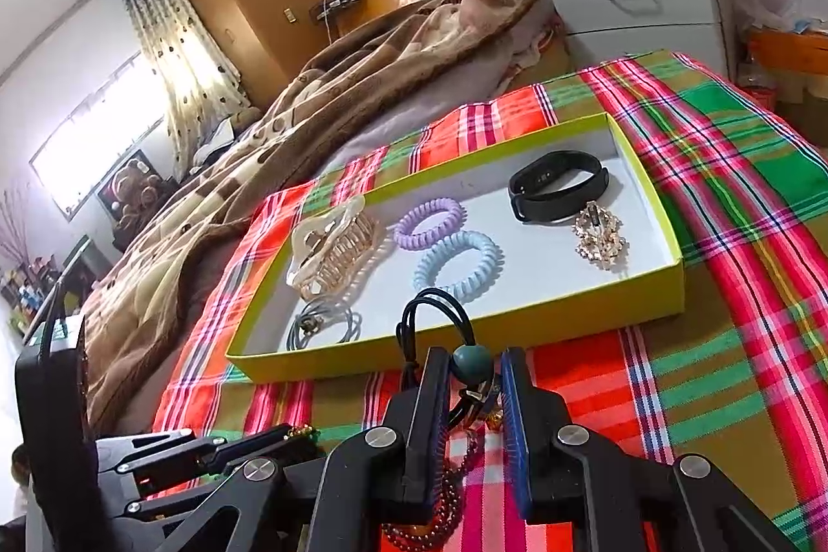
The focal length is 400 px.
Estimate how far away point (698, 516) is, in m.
0.05
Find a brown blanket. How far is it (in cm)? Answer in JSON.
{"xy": [138, 315], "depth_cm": 63.9}
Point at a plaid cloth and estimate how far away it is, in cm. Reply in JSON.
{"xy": [796, 279], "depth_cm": 14.2}
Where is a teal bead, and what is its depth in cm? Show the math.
Pixel: (472, 361)
Endpoints: (470, 345), (477, 385)
Size in the image = √((477 - 470)² + (385 - 345)²) = 41 px
True size ≈ 1.3 cm
Depth = focal length · true size / size in the image = 400 · 1.3 / 41 = 12.7 cm
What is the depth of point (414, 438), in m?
0.08
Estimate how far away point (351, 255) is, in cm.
28.4
